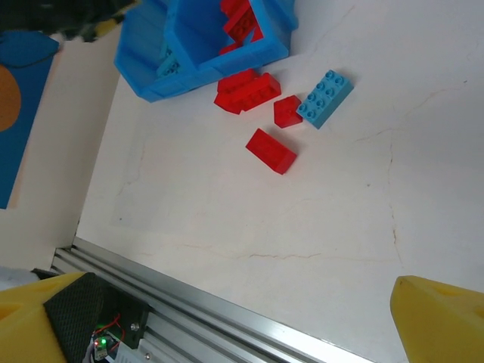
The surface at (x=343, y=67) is 0 mm above the table.
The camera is 321 mm above the table.
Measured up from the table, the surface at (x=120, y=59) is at 106 mm.
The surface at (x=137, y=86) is 65 mm above the table.
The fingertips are 241 mm off the table.
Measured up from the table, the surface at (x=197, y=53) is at 60 mm.
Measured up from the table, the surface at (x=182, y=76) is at 58 mm.
